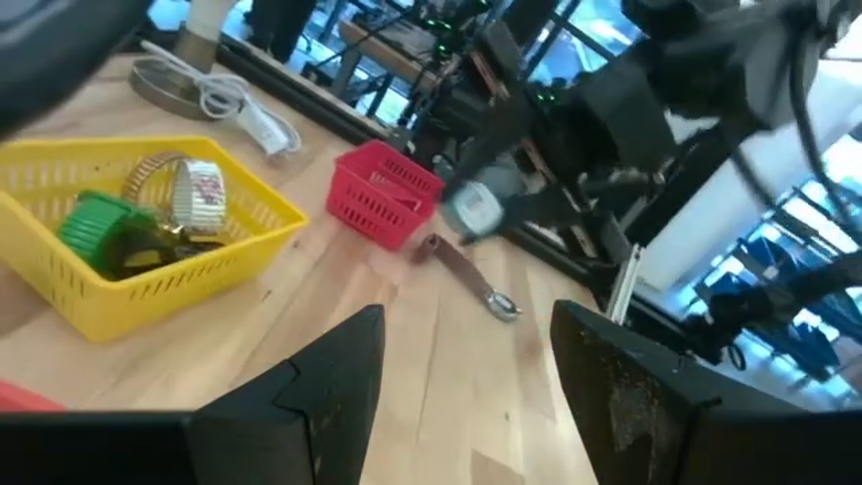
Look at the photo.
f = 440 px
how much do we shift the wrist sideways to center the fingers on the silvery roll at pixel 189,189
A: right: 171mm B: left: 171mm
B
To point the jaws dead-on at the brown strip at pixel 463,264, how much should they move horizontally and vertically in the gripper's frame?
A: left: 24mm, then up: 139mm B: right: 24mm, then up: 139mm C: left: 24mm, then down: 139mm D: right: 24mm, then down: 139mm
D
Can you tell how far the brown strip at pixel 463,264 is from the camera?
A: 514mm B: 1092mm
A
